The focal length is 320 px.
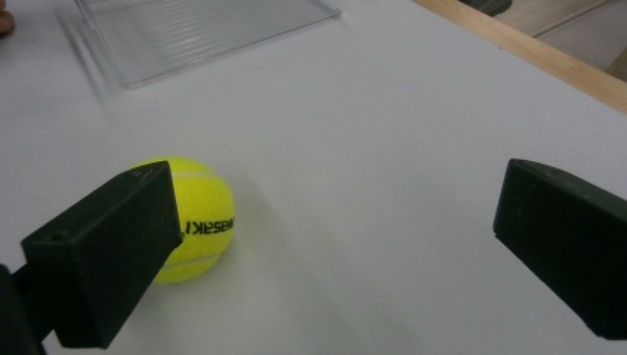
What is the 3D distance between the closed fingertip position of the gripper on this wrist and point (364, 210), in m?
0.114

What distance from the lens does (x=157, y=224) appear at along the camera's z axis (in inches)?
3.10

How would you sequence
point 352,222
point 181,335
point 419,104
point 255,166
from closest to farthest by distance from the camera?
point 181,335, point 352,222, point 255,166, point 419,104

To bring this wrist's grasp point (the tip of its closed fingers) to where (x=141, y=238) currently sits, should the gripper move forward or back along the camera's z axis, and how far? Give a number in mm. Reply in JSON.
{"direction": "back", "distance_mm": 40}

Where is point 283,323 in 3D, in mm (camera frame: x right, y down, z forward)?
(-16, 80, 175)

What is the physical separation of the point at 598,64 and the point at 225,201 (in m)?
2.115

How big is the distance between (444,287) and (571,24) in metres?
2.385

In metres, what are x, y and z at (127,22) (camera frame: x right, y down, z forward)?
(-0.205, -0.171, 0.353)

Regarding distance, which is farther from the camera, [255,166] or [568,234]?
[255,166]

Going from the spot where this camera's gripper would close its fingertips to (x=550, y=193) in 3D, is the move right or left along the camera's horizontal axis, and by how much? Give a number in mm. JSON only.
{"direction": "right", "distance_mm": 45}

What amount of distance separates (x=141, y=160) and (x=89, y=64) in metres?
0.146

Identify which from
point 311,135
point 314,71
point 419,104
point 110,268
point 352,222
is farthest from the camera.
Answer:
point 314,71

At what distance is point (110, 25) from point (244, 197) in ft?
0.912

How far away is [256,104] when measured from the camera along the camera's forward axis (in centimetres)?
28.3

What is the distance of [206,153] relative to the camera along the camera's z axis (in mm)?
247

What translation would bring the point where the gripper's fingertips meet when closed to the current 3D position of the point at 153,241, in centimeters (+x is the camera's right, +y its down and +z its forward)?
(-4.7, 0.9, -3.6)

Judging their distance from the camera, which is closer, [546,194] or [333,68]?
[546,194]

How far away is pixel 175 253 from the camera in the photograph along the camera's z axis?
0.147m

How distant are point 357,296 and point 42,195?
0.720ft

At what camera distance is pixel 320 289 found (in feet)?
0.615

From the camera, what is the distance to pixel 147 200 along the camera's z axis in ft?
0.245

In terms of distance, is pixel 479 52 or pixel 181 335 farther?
pixel 479 52

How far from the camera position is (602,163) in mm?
257

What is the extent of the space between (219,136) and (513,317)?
9.15 inches

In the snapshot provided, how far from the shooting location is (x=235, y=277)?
0.189m

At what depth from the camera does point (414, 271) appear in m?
0.196

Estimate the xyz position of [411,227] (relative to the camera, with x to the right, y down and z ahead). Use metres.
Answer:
(0.066, 0.033, 0.215)
